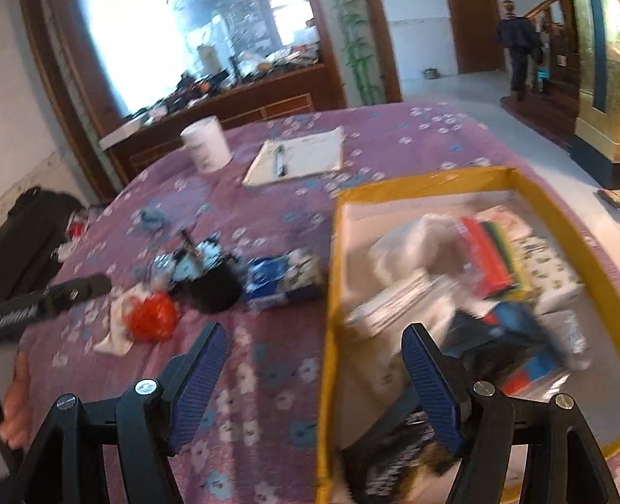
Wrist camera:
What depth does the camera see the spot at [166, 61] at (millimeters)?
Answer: 1201 millimeters.
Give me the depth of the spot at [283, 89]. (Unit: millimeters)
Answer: 1137 millimeters.
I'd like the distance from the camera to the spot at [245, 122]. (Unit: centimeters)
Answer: 122.4 centimeters.
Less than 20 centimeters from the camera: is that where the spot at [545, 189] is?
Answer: No.
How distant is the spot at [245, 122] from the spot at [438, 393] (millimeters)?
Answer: 1339 millimeters.
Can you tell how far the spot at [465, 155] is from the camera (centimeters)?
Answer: 41.6 centimeters.
